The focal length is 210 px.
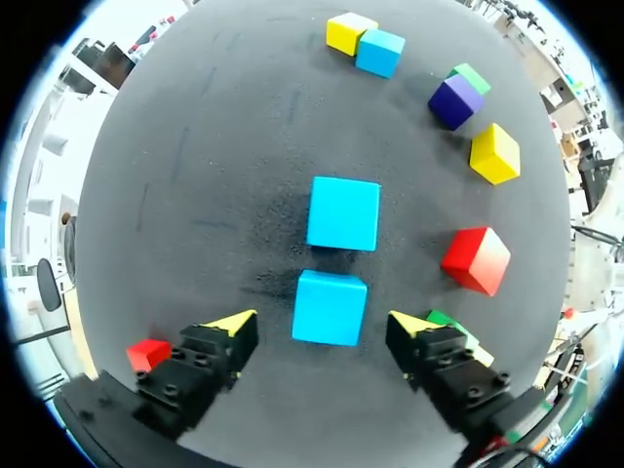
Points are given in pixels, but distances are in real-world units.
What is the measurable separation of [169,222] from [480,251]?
199 millimetres

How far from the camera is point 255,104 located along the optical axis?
12.0cm

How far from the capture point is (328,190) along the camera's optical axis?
0.088 metres

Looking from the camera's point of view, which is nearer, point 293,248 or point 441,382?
point 441,382

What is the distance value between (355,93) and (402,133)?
0.148 ft

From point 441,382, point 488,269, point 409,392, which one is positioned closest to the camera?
point 441,382

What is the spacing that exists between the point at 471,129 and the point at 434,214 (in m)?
0.093

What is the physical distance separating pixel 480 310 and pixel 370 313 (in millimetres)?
94

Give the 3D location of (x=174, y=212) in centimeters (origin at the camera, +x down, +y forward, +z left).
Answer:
(-1.9, 11.8, 10.5)

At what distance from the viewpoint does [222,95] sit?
12.0 centimetres

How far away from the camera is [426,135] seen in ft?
0.392

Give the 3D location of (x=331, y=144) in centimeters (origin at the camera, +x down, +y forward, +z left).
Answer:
(-5.8, 11.9, -0.6)

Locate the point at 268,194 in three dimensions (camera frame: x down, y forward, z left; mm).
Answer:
(-26, 118, 32)

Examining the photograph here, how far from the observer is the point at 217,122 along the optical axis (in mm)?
120

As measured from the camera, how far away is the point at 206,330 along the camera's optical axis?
74 millimetres

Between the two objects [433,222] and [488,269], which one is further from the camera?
[433,222]

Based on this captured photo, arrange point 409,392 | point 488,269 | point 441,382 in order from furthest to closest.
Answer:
1. point 409,392
2. point 488,269
3. point 441,382

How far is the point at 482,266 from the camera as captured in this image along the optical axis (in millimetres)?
87

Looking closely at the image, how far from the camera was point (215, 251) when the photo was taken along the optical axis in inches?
4.61

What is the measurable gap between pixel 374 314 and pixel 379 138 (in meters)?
0.111

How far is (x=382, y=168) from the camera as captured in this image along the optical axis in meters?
0.119

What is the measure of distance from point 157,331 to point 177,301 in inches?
1.75

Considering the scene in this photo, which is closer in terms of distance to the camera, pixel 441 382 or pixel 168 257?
pixel 441 382
